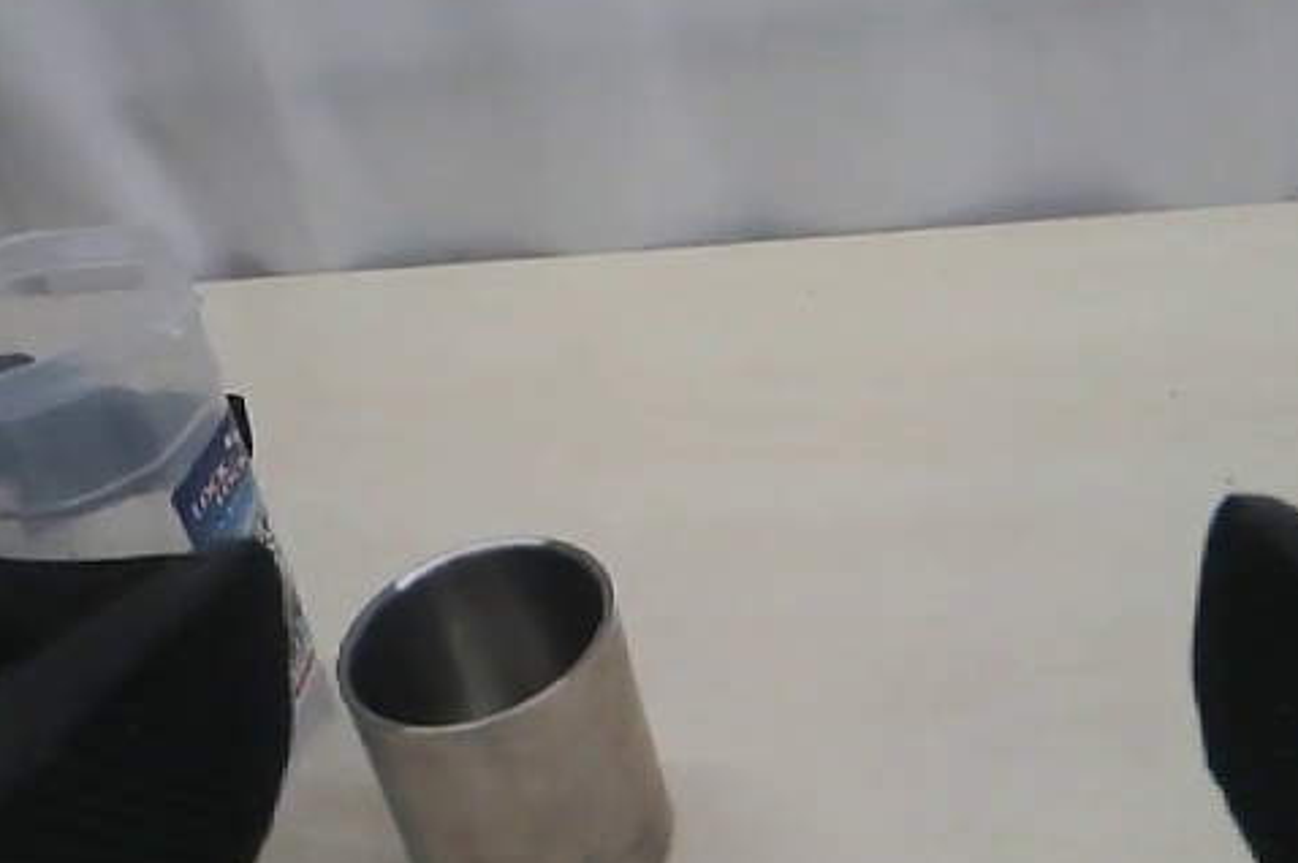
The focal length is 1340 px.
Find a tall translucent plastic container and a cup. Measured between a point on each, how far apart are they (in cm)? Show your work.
Tall translucent plastic container: at (39, 381), depth ≈ 32.6 cm
Cup: at (484, 668), depth ≈ 37.3 cm
Gap in the image plane ≈ 13.0 cm
Depth gap = 37.3 - 32.6 = 4.7 cm
Total distance = √(gap in the image plane² + depth gap²) = √(13.0² + 4.7²) = 13.8 cm
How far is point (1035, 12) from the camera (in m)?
0.62
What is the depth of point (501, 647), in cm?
37.3
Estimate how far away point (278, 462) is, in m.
0.59
